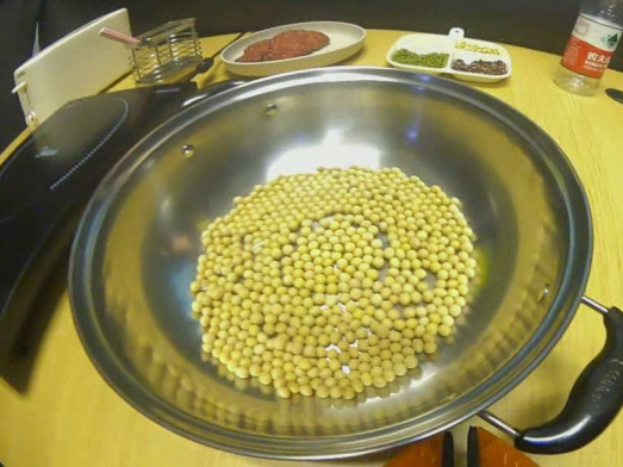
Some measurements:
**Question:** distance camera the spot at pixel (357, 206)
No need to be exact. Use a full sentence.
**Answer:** Judging by eye, the spot at pixel (357, 206) is 10 in from the camera.

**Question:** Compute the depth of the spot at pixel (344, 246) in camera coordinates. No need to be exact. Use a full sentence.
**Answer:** Looking through the camera, the spot at pixel (344, 246) is about 9 in away.

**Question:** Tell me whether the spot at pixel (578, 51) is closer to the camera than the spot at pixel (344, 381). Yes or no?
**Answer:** No

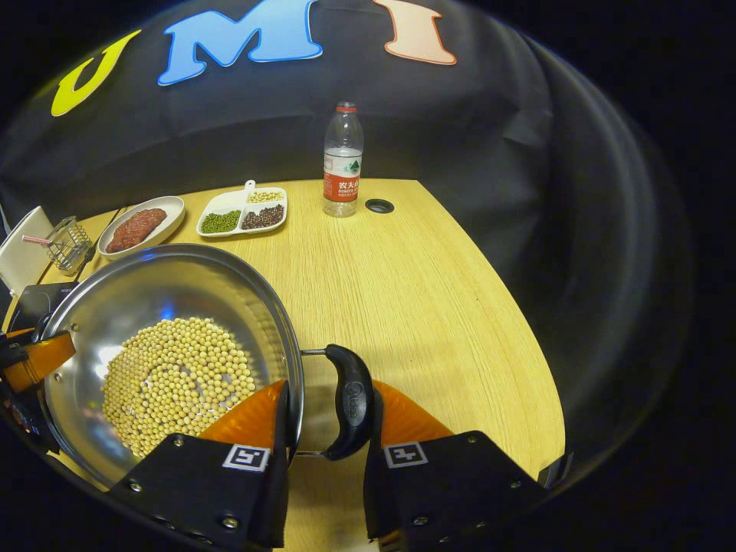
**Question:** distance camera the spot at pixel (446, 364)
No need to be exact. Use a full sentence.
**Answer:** Judging by eye, the spot at pixel (446, 364) is 9 in from the camera.

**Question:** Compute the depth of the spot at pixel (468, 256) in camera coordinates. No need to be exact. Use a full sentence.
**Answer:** Looking through the camera, the spot at pixel (468, 256) is about 15 in away.

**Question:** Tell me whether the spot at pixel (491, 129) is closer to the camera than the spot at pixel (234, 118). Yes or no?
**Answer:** No

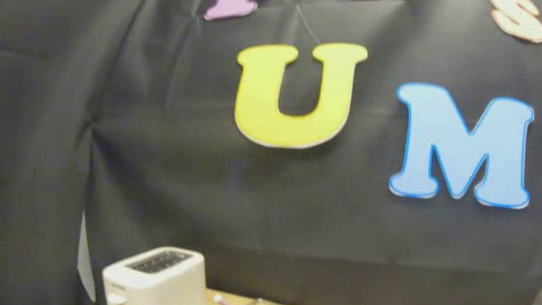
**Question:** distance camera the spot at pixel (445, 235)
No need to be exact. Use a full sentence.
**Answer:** Judging by eye, the spot at pixel (445, 235) is 25 in from the camera.

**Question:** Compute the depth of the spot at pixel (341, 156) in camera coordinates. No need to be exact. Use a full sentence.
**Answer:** Looking through the camera, the spot at pixel (341, 156) is about 30 in away.

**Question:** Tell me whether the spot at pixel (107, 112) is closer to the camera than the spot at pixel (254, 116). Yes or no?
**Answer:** No

